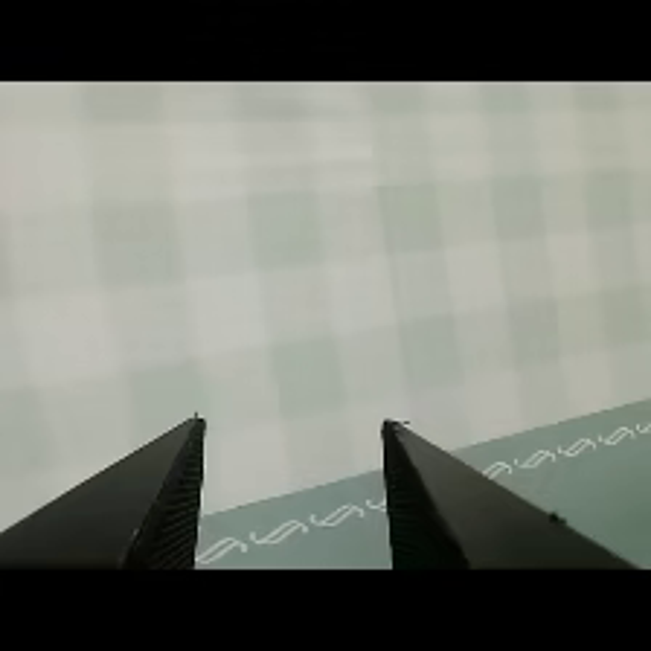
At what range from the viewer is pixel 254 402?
360 mm

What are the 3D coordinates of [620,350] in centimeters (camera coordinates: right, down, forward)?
(21.1, 0.9, 46.4)

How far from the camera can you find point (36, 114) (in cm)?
32.2

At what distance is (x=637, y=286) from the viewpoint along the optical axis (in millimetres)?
472

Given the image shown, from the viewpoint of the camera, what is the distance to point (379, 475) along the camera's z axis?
0.387 metres

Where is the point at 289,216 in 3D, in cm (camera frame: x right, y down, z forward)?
(-0.8, -6.4, 37.1)

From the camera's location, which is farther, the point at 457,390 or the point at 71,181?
the point at 457,390

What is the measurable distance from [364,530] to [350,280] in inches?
5.41

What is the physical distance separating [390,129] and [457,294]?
0.104 m

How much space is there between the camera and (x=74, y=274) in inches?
12.82

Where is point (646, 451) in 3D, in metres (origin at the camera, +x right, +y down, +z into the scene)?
(0.231, 0.078, 0.470)

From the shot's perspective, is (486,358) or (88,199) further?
(486,358)

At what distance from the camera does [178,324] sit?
34.5 centimetres

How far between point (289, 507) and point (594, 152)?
306 millimetres

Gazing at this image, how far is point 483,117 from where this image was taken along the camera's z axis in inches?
16.78

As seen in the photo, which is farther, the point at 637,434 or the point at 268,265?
the point at 637,434

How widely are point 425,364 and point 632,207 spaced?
198mm

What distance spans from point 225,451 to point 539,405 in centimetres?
20.4

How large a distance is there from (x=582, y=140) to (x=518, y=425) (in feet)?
0.632

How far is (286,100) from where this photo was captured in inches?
14.69

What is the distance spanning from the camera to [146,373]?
1.109 feet
